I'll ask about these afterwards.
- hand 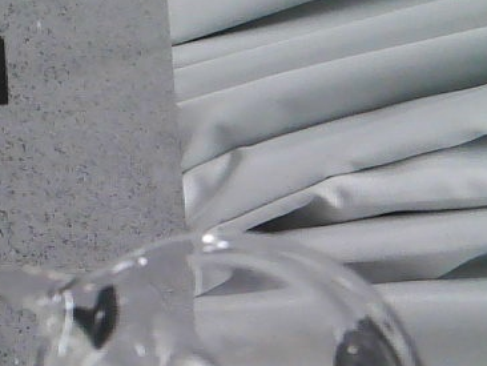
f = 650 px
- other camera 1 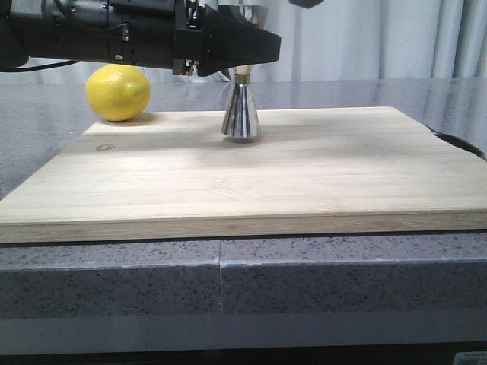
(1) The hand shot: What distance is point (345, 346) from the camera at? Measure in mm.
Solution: 112mm
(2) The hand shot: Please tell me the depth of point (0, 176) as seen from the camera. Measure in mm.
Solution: 362mm
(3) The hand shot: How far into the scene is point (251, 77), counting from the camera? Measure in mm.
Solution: 574mm
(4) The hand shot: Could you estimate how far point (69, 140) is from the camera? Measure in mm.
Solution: 430mm
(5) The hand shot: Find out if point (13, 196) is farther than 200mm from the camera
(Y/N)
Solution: Y
